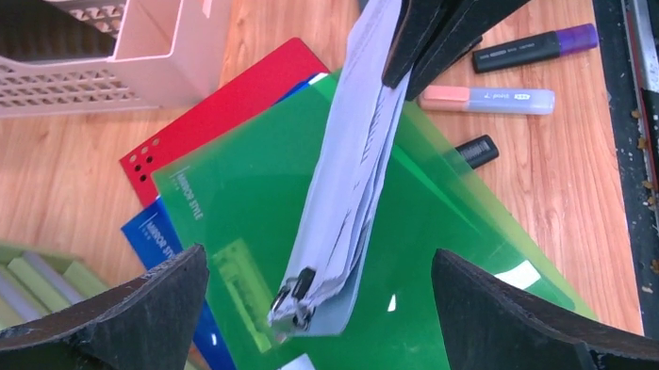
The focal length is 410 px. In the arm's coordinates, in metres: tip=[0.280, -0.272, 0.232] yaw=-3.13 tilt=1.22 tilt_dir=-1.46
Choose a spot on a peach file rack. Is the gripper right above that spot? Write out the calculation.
Peach file rack: at (164, 16)
Going straight down, the gripper lands at: (382, 302)
Offset right in the picture ≈ -0.218 m
Offset up in the picture ≈ 0.300 m
Picture right, in the arm's axes = (cos(yaw), sin(yaw)) = (cos(-3.13), sin(-3.13)) = (-1.000, -0.012)
Picture up, in the arm's axes = (-sin(yaw), cos(yaw)) = (0.012, -1.000)
Move = offset right × picture right + offset up × picture up = -0.218 × (-1.000, -0.012) + 0.300 × (0.012, -1.000) = (0.222, -0.297) m
Goal = tip + move = (0.280, -0.272) + (0.222, -0.297) = (0.502, -0.569) m
Distance to move = √(0.222² + (-0.297)²) = 0.371 m
Lined up (within 0.02 m)? 0.371 ≥ 0.02, so no
